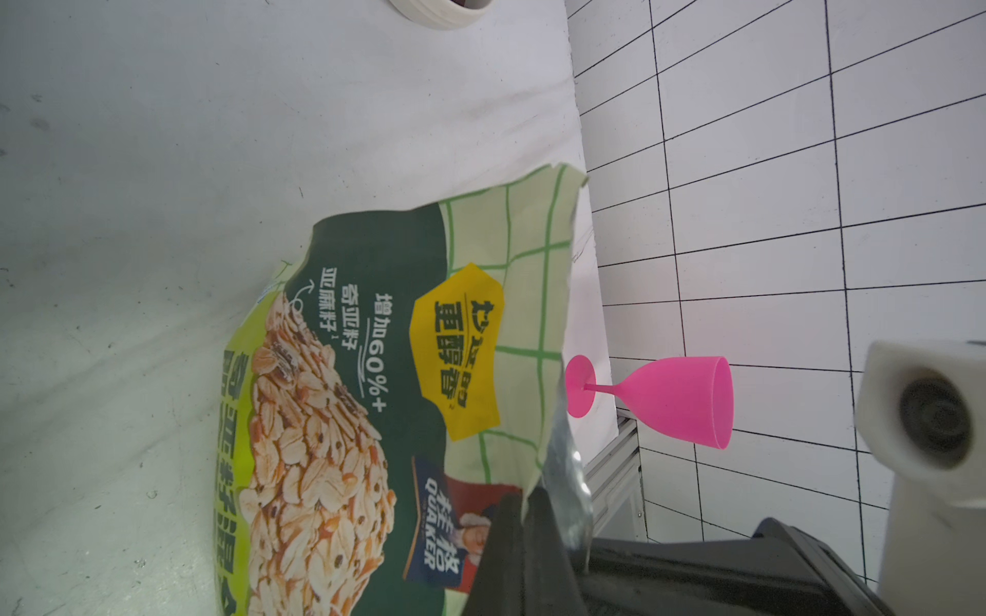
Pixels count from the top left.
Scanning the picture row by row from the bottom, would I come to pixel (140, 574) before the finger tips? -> yes
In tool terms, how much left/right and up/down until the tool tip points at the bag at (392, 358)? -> left by 38 mm, then up by 24 mm
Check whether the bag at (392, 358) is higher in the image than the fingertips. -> yes
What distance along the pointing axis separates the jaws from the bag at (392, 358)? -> 31 mm
